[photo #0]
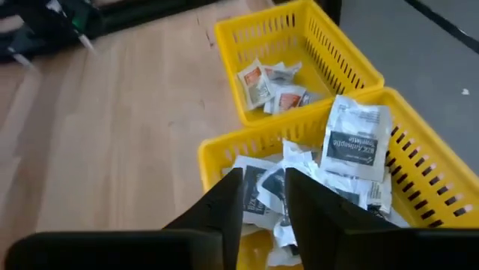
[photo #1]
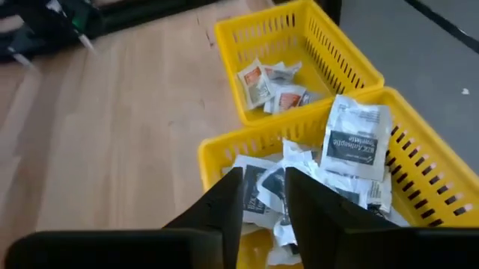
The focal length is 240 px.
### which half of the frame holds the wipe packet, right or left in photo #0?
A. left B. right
B.

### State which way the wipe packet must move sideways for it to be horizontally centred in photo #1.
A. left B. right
A.

